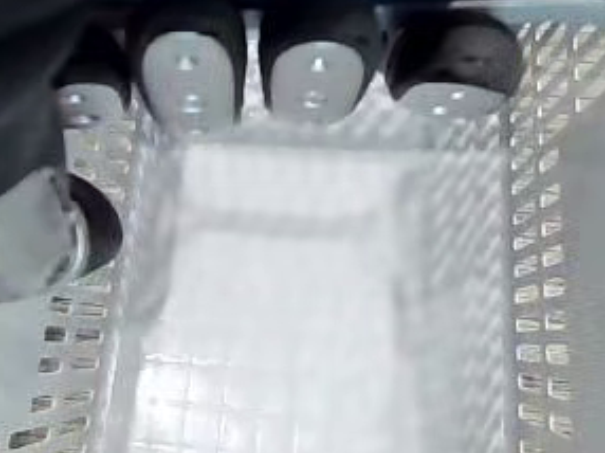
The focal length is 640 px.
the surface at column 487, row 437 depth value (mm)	348
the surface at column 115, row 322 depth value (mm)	347
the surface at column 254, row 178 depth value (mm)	367
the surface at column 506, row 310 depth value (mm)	354
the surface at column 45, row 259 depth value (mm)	93
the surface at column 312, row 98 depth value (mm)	90
